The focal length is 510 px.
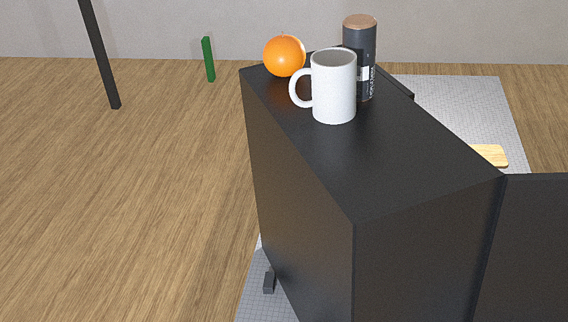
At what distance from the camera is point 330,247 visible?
73.3cm

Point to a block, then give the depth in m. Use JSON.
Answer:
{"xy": [269, 283], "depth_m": 1.146}

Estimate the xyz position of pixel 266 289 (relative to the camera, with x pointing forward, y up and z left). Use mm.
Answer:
(1139, -286, 40)

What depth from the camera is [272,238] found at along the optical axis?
1114 mm

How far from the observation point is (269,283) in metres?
1.15

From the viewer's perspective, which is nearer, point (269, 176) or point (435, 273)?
point (435, 273)

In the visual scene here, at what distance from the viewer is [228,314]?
1995 millimetres

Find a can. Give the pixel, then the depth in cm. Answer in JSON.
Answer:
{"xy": [364, 50], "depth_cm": 79.0}

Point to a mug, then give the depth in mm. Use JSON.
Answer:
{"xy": [330, 85], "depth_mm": 761}

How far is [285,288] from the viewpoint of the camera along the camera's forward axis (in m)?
1.12

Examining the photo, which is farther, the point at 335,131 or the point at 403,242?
the point at 335,131

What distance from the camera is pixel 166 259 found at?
2251 millimetres

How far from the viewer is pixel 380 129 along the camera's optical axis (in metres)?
0.78

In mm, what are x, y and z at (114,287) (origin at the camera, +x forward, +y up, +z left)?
(2143, -529, 709)

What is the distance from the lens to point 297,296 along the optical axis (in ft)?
3.38

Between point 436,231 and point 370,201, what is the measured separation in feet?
0.36

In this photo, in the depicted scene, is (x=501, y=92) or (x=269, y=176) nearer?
(x=269, y=176)

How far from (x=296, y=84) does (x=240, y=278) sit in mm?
1391

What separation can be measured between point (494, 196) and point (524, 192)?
0.04 m

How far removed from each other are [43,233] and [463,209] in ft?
7.40
